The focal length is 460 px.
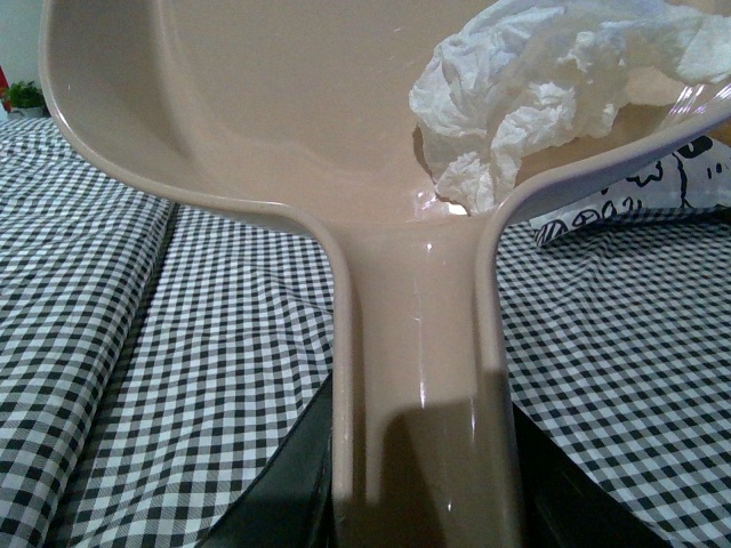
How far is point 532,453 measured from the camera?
0.07 metres

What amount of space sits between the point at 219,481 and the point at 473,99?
0.39 meters

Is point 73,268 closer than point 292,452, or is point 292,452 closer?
point 292,452

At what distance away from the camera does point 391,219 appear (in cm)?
14.6

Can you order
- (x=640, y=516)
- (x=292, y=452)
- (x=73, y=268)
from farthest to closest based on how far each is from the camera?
(x=73, y=268), (x=640, y=516), (x=292, y=452)

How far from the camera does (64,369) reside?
444 mm

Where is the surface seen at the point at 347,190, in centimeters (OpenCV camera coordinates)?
(-0.6, -3.2, 16.1)

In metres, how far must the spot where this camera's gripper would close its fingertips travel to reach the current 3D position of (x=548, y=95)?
0.08

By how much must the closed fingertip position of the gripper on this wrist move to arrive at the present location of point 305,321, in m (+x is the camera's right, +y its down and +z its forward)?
(-0.088, 0.034, 0.511)

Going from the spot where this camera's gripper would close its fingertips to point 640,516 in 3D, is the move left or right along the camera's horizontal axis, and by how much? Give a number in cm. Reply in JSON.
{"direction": "right", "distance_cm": 22.3}

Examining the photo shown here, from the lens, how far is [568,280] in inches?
27.31

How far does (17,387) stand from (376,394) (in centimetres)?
46.5

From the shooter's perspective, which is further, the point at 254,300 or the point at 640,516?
the point at 254,300

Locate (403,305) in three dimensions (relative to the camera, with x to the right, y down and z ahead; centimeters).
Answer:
(0.8, 0.5, 9.1)

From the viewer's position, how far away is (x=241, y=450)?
17.04 inches

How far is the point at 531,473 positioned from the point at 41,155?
4.064 feet

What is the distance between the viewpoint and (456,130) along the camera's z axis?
0.448 feet

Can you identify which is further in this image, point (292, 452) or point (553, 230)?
point (553, 230)

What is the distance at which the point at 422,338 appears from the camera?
0.285 feet

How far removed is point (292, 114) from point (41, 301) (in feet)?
1.62

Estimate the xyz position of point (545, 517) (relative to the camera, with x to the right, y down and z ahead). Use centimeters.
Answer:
(2.5, 3.3, 6.3)

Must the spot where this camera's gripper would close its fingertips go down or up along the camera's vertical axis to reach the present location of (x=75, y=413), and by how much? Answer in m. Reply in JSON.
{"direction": "down", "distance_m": 0.104}

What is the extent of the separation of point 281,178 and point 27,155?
1131mm

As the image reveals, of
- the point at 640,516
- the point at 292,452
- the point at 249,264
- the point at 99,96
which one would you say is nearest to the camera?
the point at 292,452

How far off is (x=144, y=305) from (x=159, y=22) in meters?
0.54

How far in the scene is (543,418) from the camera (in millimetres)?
473

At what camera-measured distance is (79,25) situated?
0.16 meters
